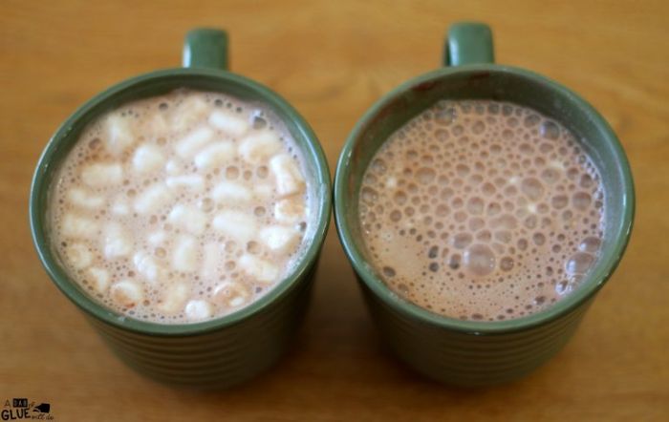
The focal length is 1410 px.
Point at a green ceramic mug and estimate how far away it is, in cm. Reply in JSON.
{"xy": [455, 335], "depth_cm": 41.0}
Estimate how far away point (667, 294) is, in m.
0.470
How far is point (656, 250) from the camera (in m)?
0.478
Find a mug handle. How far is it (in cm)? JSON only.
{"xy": [205, 49], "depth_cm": 46.7}
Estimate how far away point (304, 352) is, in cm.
46.7
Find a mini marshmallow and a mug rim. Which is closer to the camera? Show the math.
Mini marshmallow: at (259, 147), depth ≈ 45.4 cm
Mug rim: at (212, 323), depth ≈ 40.9 cm
Compare the depths: 40.9 < 45.4
Closer: mug rim
